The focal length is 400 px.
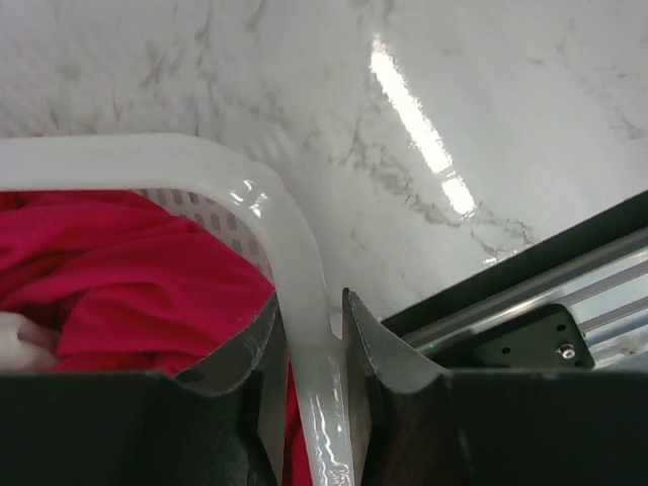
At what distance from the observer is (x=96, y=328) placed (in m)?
0.170

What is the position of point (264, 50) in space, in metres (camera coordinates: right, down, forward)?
(-0.030, -0.102, 0.206)

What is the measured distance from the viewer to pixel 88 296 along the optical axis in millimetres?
172

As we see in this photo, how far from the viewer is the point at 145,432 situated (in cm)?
3.6

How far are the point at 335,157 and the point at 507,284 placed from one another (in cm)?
15.2

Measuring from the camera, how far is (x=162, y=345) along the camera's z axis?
176 mm

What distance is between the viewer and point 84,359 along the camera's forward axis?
175 millimetres

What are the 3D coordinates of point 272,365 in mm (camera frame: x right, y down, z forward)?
(-12, 29, 93)

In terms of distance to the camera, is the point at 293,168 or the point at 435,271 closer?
the point at 293,168

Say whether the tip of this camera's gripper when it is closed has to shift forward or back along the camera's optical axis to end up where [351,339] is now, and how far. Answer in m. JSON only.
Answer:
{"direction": "back", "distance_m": 0.035}

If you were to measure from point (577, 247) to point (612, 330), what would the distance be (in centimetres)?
7.7

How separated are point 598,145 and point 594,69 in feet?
0.139

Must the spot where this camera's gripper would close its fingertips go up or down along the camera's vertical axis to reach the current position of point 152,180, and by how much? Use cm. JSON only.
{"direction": "up", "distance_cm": 4.0}

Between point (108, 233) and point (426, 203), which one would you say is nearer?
point (108, 233)

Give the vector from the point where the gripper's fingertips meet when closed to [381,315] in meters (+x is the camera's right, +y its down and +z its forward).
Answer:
(0.045, 0.031, 0.139)

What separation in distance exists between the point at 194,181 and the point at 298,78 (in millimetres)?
119

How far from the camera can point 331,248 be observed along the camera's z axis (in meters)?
0.262

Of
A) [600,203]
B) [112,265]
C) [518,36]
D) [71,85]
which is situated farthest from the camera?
[600,203]

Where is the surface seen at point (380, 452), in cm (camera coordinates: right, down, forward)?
(1.0, 3.5, 6.6)

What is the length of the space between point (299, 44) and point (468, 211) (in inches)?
5.45

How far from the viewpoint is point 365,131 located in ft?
0.736

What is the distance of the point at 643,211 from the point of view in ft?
0.799

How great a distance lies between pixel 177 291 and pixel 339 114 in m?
0.127

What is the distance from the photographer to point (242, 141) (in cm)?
23.0

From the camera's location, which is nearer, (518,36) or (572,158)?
(518,36)

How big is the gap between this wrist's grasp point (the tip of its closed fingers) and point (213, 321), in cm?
6.2

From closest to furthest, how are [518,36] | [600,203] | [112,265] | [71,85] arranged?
[112,265]
[518,36]
[71,85]
[600,203]
